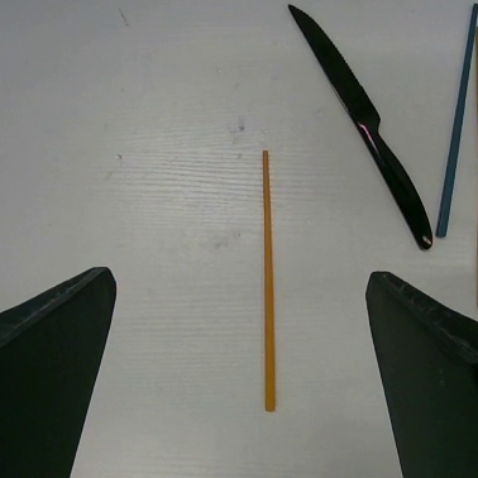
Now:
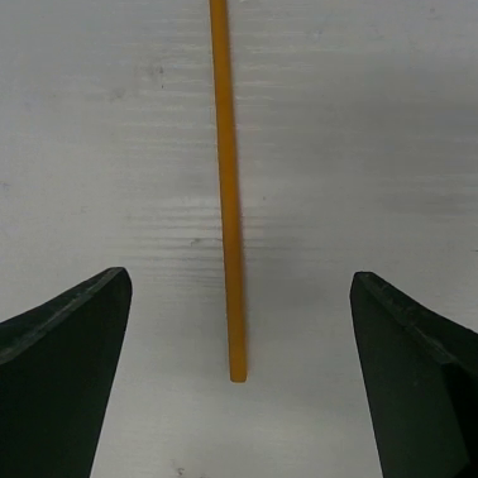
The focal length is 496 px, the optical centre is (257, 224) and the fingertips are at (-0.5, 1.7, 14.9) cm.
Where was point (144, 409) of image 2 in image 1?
[199, 446]
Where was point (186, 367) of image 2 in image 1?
[233, 408]
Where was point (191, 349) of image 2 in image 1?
[240, 392]
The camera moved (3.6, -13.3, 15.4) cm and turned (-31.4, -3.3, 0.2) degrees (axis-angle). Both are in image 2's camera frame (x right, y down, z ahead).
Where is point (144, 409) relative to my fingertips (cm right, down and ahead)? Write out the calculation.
In image 1: (199, 446)
Lens distortion: small
Corrected for the turn = (199, 446) rotated by (31.4, 3.3, -0.2) degrees = (232, 160)
Shift in y = 160 - 409 = -249 px
Pixels from centre = 160 - 224 = -64 px
Depth = (focal length × move down - pixels from centre × move ahead) / shift = (496 × (-13.3) - (-64) × 15.4) / (-249) = (-6596.8 - (-985.6)) / (-249) = -5611.2 / (-249) = 22.5 cm
Right of the camera = (x - centre x) × depth / focal length = (144 - 257) × 22.5 / 496 = -5.1 cm
Down from the camera = (y - centre y) × depth / focal length = (409 - 224) × 22.5 / 496 = 8.4 cm
Offset = (right, down, depth) - fingertips = (-5.1, 8.4, 22.5) - (-0.5, 1.7, 14.9) = (-4.6, 6.7, 7.6) cm
If I closed now, would that point be between the fingertips? no
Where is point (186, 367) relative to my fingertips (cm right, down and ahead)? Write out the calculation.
In image 1: (233, 408)
Lens distortion: small
Corrected for the turn = (233, 408) rotated by (31.4, 3.3, -0.2) degrees = (263, 127)
Shift in y = 127 - 367 = -240 px
Pixels from centre = 127 - 224 = -97 px
Depth = (focal length × move down - pixels from centre × move ahead) / shift = (496 × (-13.3) - (-97) × 15.4) / (-240) = (-6596.8 - (-1493.8)) / (-240) = -5103 / (-240) = 21.3 cm
Right of the camera = (x - centre x) × depth / focal length = (186 - 257) × 21.3 / 496 = -3.0 cm
Down from the camera = (y - centre y) × depth / focal length = (367 - 224) × 21.3 / 496 = 6.1 cm
Offset = (right, down, depth) - fingertips = (-3.0, 6.1, 21.3) - (-0.5, 1.7, 14.9) = (-2.5, 4.4, 6.4) cm
If I closed now, would that point be between the fingertips? no
